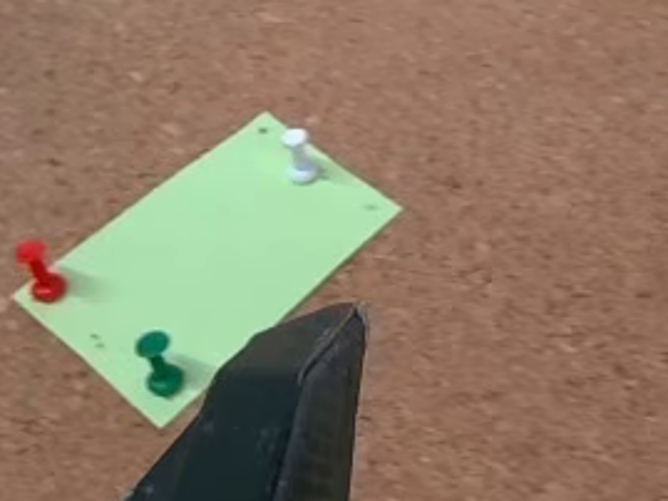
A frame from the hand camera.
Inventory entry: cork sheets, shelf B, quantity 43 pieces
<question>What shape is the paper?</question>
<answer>The paper is a rectangle.</answer>
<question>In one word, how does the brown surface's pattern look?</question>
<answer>Speckled</answer>
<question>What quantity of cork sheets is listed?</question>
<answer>The listed quantity of cork sheets is 43 pieces.</answer>
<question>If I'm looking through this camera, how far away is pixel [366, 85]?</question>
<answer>26.0 cm</answer>
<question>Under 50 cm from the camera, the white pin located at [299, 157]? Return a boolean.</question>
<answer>true</answer>
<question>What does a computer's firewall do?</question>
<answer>Filters network traffic</answer>
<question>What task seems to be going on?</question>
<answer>Handling push pins on a board</answer>
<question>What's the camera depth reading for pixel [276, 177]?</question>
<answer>24.3 cm</answer>
